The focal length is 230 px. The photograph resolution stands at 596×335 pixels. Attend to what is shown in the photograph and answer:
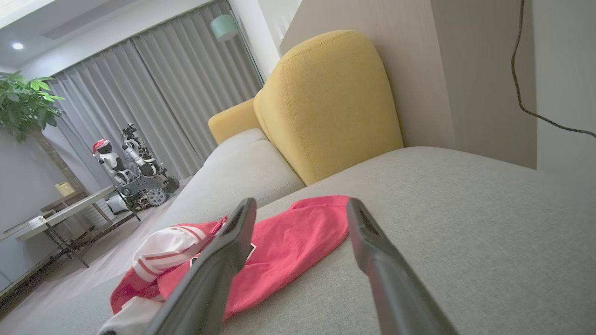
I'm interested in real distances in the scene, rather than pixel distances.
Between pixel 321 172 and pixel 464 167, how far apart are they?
14.19 inches

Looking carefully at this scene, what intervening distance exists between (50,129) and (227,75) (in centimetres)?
253.9

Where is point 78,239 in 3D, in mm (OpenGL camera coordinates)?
(-2388, -578, -2406)

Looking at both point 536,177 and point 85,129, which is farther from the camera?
point 85,129

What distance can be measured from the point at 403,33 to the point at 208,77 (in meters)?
3.485

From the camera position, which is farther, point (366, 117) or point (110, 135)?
point (110, 135)

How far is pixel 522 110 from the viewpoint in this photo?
1.702ft

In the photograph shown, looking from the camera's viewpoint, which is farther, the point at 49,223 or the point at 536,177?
the point at 49,223

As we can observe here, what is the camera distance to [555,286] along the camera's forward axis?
0.170 metres

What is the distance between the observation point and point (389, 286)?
0.227 feet

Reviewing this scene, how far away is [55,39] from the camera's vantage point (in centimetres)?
274.2

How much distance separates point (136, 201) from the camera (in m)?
2.794

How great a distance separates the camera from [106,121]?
10.666ft

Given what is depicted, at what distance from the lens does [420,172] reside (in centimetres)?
38.9

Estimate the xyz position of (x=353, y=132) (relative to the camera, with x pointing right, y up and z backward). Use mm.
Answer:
(147, 147, -622)

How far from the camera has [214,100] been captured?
3458 millimetres

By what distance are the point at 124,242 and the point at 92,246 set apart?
0.596m
